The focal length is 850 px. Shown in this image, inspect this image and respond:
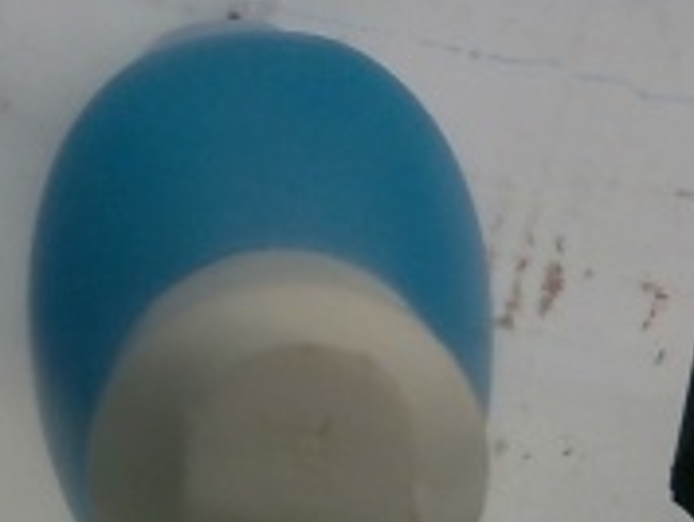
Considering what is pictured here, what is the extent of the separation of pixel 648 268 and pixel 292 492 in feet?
0.811

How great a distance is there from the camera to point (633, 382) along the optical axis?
299 mm

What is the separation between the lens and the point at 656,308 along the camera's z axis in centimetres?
29.3

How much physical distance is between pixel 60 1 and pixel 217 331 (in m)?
0.199

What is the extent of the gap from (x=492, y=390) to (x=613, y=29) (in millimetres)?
117

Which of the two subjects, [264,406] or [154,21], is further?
[154,21]

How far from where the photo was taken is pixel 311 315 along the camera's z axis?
0.213 feet

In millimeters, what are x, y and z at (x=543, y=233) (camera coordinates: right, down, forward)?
(59, -8, 277)

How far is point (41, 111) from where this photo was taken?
0.789ft

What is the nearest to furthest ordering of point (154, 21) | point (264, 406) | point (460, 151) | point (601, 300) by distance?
point (264, 406), point (154, 21), point (460, 151), point (601, 300)

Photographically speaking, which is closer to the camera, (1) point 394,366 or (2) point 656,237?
(1) point 394,366

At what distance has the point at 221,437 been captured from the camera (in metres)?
0.062

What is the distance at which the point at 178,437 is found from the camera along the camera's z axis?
6.4cm

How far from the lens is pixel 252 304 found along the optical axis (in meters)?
0.068

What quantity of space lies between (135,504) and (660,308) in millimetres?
255

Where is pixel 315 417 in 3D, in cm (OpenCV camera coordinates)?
(-0.2, 1.1, 6.1)

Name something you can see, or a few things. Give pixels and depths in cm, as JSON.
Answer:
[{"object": "whitish cap", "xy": [268, 335], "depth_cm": 6.2}]

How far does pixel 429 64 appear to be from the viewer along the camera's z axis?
0.255 meters
